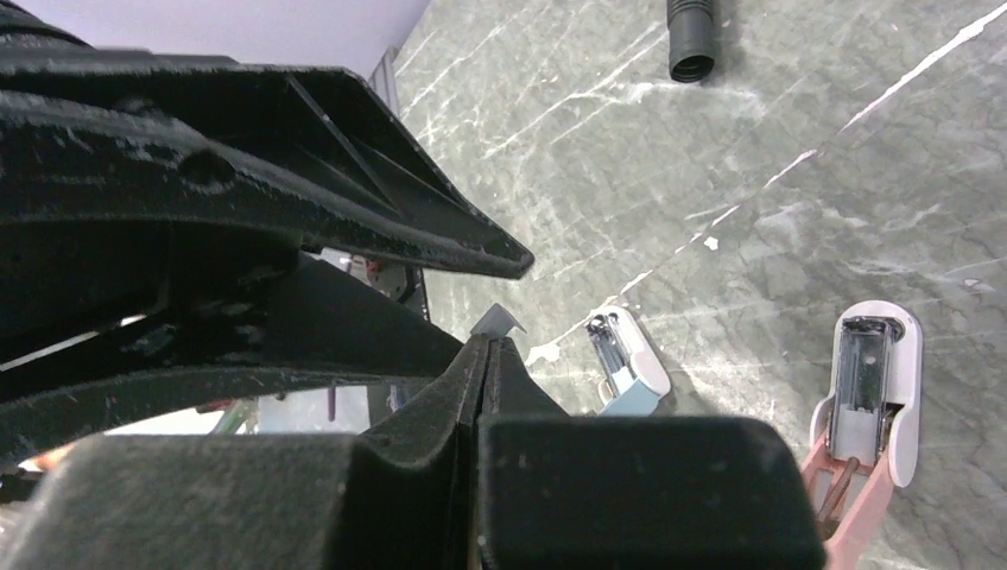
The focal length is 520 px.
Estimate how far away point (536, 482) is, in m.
0.03
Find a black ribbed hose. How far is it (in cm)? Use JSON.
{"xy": [686, 54], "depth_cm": 27.5}
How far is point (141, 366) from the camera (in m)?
0.12
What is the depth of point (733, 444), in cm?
3.3
